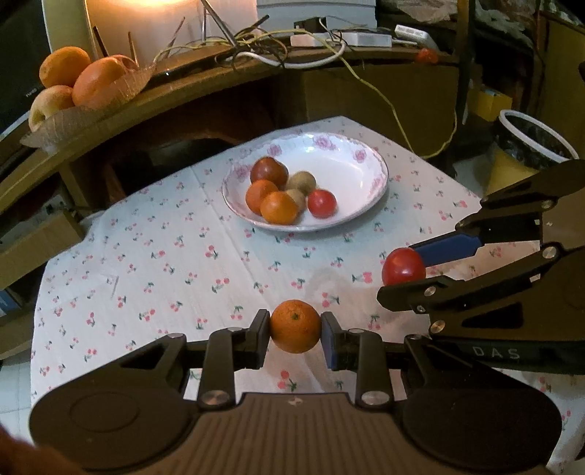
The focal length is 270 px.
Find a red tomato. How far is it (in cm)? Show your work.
Location: (321, 203)
Edge pixels: (307, 203), (336, 203)
Span in pixels = 336 - 307 = 29 px
Real span: about 2.8 cm
Distance from the camera = focal length * real span / span in pixels = 270 * 2.8 / 29 = 26.1 cm
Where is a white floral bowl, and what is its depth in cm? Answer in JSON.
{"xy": [350, 172], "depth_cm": 31.2}
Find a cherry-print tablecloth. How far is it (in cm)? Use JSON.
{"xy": [165, 256], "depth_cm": 27.4}
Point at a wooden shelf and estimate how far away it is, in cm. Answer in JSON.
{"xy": [205, 91], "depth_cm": 32.4}
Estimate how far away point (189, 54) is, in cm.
40.7
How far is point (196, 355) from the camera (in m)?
0.093
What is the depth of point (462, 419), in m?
0.044
